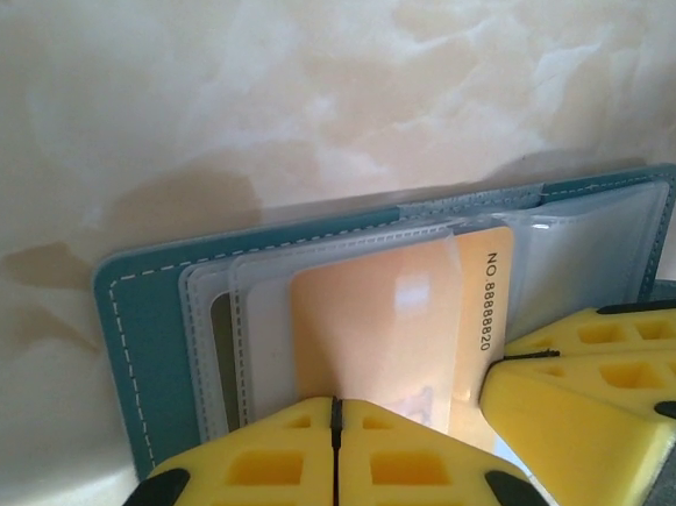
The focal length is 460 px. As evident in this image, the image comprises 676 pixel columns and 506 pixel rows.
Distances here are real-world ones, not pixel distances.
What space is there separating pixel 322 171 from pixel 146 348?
44 mm

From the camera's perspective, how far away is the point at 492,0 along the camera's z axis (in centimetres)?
9.1

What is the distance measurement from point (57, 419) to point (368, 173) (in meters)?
0.071

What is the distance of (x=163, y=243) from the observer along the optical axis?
7.6 cm

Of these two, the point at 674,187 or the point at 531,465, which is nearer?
the point at 531,465

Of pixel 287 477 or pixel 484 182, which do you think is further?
pixel 484 182

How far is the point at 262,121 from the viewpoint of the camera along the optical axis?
3.04 inches

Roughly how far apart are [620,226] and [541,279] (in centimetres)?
3.3

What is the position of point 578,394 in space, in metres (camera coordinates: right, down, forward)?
(0.049, 0.029, 0.092)

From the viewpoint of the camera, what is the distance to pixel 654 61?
12.2cm

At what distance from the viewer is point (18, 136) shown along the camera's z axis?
0.062 m

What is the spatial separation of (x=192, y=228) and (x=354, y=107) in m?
0.036

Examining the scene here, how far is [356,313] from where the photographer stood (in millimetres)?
90

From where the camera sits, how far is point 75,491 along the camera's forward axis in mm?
84

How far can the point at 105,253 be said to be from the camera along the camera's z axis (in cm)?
7.2

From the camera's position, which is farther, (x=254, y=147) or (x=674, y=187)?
(x=674, y=187)

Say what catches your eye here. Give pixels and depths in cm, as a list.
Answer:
- open teal card holder (143, 322): 7.6 cm

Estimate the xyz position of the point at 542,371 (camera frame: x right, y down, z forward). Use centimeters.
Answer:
(4.7, 2.7, 10.5)
